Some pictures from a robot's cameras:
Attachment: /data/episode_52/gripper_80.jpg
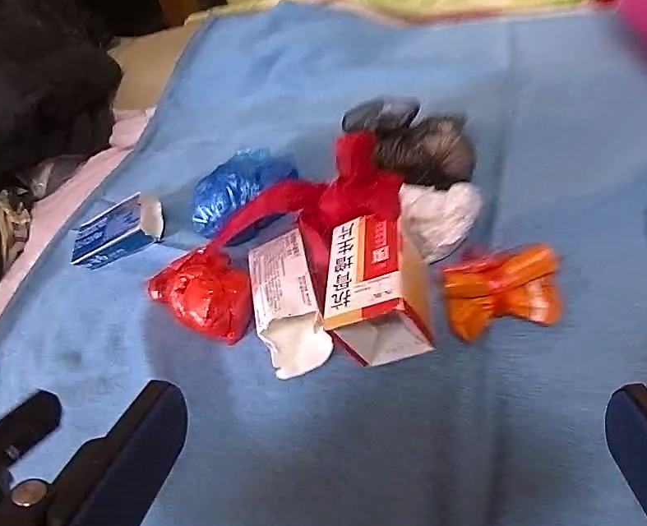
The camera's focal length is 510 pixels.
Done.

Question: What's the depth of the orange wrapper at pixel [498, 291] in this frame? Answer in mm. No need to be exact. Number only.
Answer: 272

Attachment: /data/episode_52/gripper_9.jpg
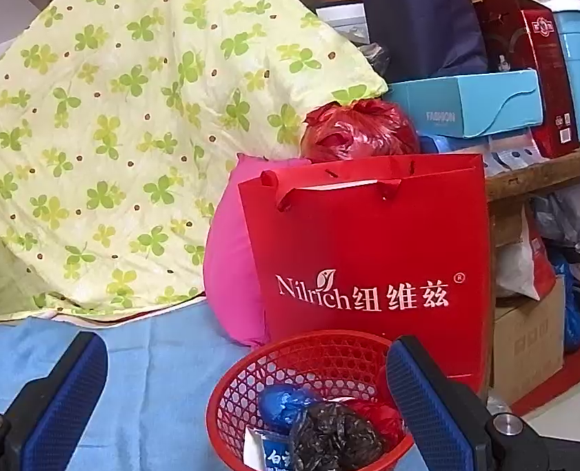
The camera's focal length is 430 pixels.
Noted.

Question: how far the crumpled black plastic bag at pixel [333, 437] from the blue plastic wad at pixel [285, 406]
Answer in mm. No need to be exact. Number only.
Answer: 95

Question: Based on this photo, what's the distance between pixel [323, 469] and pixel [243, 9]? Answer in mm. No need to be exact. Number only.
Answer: 1075

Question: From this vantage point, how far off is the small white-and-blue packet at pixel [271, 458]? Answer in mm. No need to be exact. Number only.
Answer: 386

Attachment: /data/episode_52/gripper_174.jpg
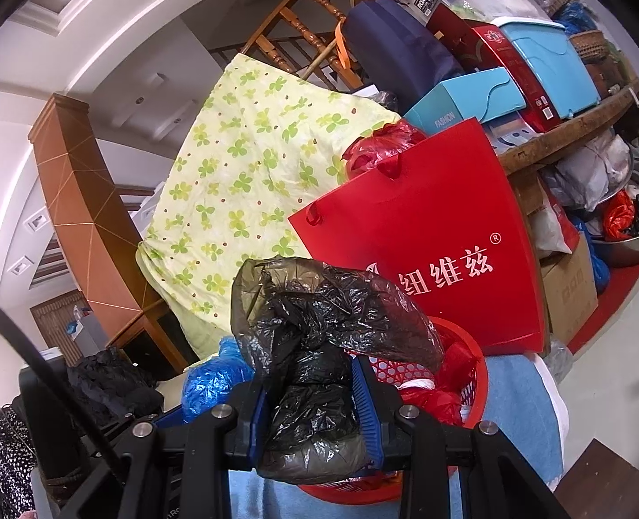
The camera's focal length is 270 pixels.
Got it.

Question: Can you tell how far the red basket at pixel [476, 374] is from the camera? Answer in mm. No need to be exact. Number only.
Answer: 185

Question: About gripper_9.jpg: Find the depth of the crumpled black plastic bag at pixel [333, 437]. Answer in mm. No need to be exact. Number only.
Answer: 386

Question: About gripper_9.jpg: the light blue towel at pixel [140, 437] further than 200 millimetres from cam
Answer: yes

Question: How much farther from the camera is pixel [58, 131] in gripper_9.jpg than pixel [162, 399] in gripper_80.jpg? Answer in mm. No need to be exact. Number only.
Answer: 1093

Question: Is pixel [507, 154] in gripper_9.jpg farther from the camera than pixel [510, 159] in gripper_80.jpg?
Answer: yes

